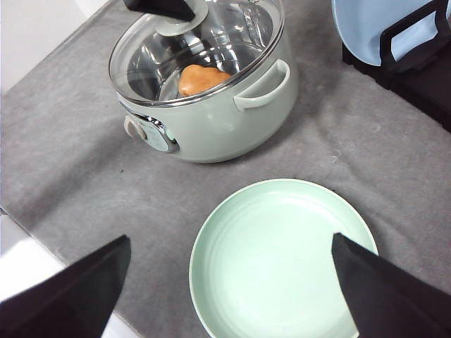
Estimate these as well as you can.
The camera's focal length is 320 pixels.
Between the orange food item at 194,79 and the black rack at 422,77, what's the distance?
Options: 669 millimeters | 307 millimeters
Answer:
307 millimeters
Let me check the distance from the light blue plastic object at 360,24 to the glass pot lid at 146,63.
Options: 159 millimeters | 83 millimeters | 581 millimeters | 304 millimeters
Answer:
304 millimeters
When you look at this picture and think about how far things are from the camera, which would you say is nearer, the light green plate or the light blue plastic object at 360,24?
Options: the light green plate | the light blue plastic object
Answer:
the light green plate
